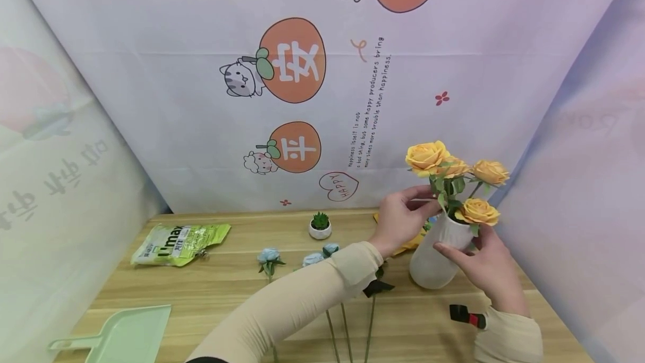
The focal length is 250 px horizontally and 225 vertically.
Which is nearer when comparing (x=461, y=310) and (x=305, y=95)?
(x=461, y=310)

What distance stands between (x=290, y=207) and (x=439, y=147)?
1.684ft

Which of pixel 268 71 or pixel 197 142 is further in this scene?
pixel 197 142

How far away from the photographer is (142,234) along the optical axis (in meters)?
0.702

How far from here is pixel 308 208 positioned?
786 mm

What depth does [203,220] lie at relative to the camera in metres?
0.740

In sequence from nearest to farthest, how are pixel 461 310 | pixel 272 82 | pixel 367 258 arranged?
pixel 367 258 < pixel 461 310 < pixel 272 82

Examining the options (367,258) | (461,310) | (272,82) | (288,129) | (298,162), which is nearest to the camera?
(367,258)

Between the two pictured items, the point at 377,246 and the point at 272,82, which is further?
the point at 272,82

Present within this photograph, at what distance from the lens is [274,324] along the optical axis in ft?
1.103

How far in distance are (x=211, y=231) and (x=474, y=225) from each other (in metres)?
0.617

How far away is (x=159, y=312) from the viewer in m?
0.527

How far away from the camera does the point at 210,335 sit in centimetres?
33.2

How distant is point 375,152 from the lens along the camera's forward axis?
0.625 meters

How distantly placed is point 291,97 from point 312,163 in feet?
0.639

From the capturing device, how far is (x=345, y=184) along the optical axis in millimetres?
709

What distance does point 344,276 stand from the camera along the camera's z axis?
0.379 metres

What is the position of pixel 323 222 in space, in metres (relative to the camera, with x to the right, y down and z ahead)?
(0.003, 0.123, 0.677)

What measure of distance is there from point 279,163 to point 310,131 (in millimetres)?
125

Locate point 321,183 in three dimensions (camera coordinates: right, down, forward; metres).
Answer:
(-0.003, 0.006, 0.700)

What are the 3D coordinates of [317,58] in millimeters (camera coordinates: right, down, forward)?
(-9, -254, 465)

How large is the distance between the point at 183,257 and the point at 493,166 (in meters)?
0.702

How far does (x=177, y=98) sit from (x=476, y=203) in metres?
0.590
